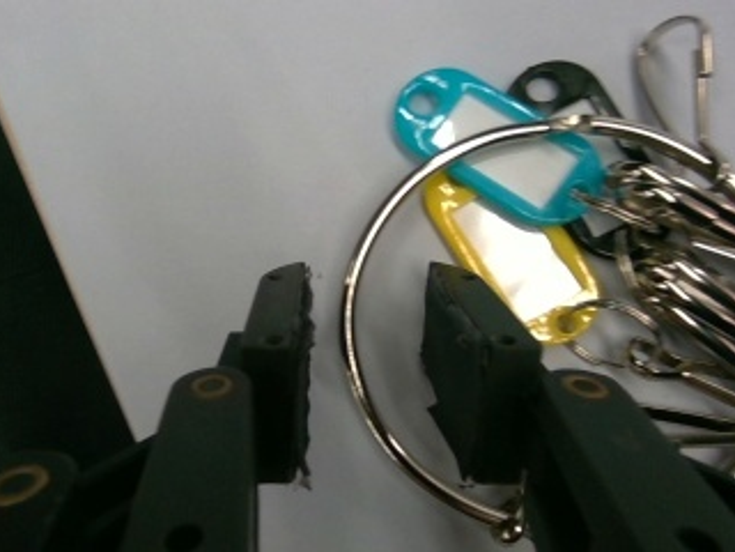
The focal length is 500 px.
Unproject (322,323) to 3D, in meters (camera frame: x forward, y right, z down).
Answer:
(0.116, -0.011, 0.011)

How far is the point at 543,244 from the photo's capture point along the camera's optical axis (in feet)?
0.362

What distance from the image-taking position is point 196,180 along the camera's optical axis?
0.401 ft

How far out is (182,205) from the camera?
12.2cm

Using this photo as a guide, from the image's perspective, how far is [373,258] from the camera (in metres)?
0.117

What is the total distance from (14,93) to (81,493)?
0.125m

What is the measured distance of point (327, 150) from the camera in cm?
12.0

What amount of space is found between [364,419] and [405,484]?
1.6cm

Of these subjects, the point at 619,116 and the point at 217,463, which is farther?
the point at 619,116

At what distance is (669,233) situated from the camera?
0.105 meters

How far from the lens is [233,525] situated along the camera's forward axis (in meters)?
0.046

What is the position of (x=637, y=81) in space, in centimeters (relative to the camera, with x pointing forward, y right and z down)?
(11.6, 6.0, -4.3)

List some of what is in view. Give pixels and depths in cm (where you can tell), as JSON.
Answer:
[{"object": "yellow plastic key tag", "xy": [515, 261], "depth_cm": 11.1}, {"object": "large silver wire key ring", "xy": [380, 346]}, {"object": "teal plastic key tag", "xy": [499, 143], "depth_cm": 11.1}]

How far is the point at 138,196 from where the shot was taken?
0.123 meters

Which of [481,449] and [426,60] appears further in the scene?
[426,60]

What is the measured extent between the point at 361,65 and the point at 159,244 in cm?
6.7

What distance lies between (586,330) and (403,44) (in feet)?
0.256
